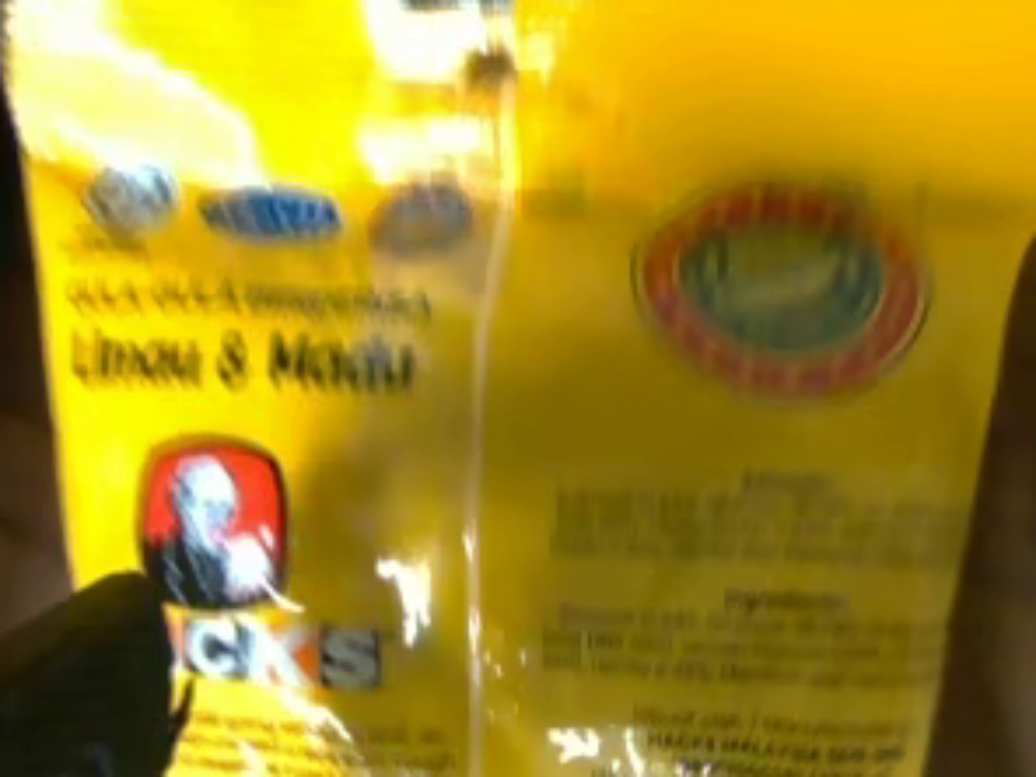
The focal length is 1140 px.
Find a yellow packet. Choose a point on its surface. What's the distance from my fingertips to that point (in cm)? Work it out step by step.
Where the fingertips would meet: at (641, 663), depth: about 9.5 cm
Yellow packet: at (533, 218), depth: about 11.7 cm
Ahead = object depth - fingertip depth = 11.7 - 9.5 = 2.2 cm
Right of the fingertips: about -1.1 cm
Down from the fingertips: about -3.8 cm
Total distance = sqrt(ahead^2 + right^2 + down^2) = sqrt(2.2^2 + (-1.1)^2 + (-3.8)^2) = 4.5 cm
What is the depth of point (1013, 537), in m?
0.136
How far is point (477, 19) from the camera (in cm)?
12.3
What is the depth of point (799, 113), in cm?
11.8
